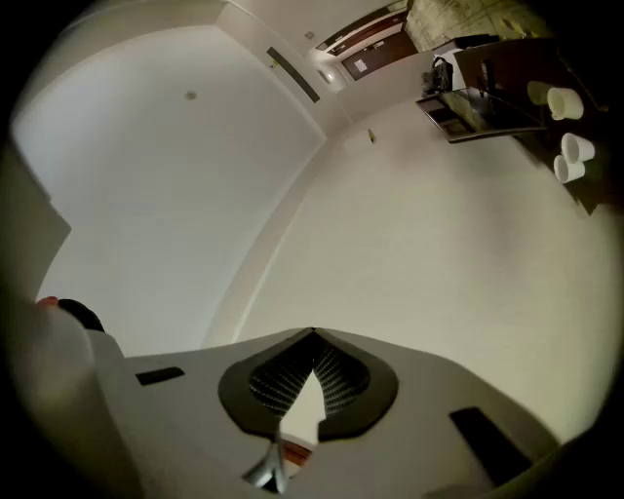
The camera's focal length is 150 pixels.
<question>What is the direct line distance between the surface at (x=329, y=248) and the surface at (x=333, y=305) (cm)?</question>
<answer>27.0 centimetres</answer>
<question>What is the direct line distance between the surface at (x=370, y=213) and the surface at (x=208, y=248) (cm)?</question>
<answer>116.4 centimetres</answer>
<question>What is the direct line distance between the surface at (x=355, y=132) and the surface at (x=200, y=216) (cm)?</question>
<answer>193.2 centimetres</answer>
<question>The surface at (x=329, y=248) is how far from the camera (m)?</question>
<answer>0.668 metres</answer>
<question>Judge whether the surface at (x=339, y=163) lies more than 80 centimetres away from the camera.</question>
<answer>yes</answer>
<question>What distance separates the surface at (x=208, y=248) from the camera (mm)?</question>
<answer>1018 millimetres</answer>
